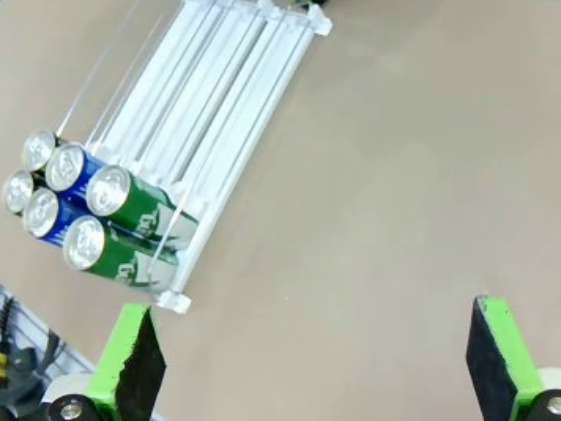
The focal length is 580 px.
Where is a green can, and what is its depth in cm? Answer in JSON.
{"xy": [139, 205], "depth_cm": 52.5}
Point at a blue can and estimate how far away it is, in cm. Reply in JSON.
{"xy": [48, 216], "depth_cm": 52.8}
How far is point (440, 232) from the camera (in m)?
0.54
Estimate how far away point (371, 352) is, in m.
0.52
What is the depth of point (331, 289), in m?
0.56
